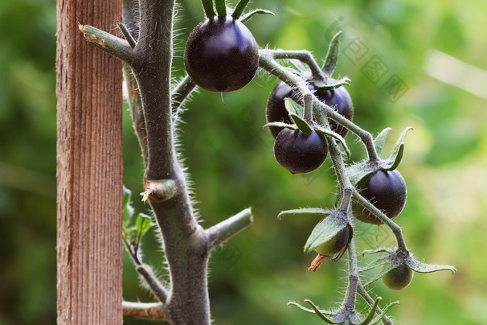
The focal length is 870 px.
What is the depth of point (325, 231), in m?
0.320
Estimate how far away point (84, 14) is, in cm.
36.5
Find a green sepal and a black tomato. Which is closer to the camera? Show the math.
Green sepal: pixel (428, 267), depth: about 33.3 cm
Black tomato: pixel (323, 96), depth: about 38.4 cm
Comparison: 33.3 < 38.4
Closer: green sepal
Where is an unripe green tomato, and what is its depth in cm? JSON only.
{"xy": [334, 243], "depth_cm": 32.1}
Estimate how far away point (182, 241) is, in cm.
38.1
